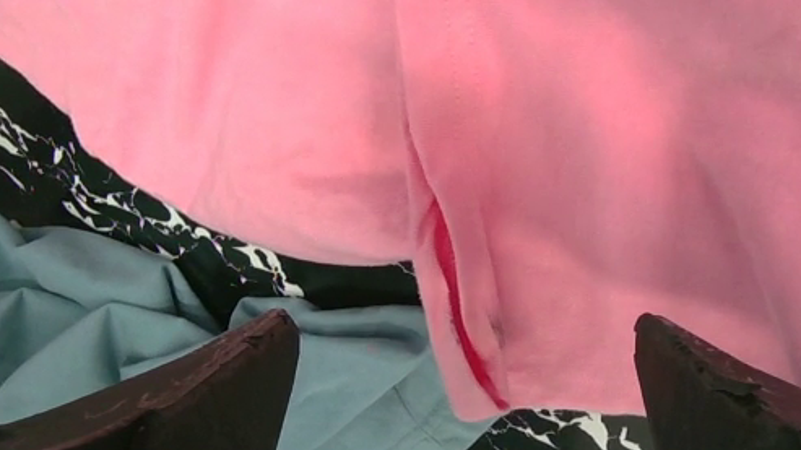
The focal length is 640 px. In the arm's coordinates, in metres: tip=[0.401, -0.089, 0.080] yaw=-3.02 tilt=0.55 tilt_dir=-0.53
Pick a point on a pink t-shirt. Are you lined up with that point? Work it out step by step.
Pink t-shirt: at (606, 85)
Going straight down, the gripper lands at: (540, 235)
Error right in the image ~ 0.012 m
Error up in the image ~ 0.045 m
Image right, in the arm's axes = (cos(yaw), sin(yaw)) = (cos(-3.02), sin(-3.02)) = (-0.993, -0.121)
Image up, in the arm's axes = (-sin(yaw), cos(yaw)) = (0.121, -0.993)
Move = error right * image right + error up * image up = 0.012 * (-0.993, -0.121) + 0.045 * (0.121, -0.993) = (-0.006, -0.046) m
New position = tip + move = (0.401, -0.089) + (-0.006, -0.046) = (0.395, -0.135) m
Distance to move = sqrt((-0.006)**2 + (-0.046)**2) = 0.046 m
Lined up (within 0.02 m)? 0.046 >= 0.02, so no
